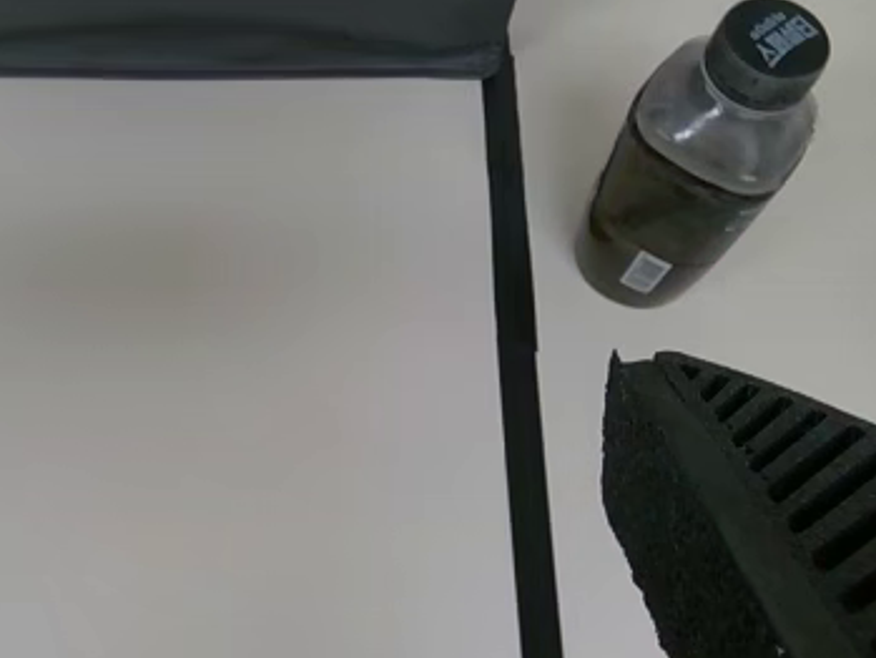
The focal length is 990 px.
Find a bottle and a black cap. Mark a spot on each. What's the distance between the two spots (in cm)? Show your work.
Bottle: at (714, 134), depth ≈ 36.8 cm
Black cap: at (771, 43), depth ≈ 34.6 cm
Gap across the image ≈ 3.1 cm
Depth gap = 36.8 - 34.6 = 2.2 cm
Total distance = √(gap across the image² + depth gap²) = √(3.1² + 2.2²) = 3.8 cm
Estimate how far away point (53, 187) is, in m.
0.50
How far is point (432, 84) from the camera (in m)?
0.54
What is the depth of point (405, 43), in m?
0.52
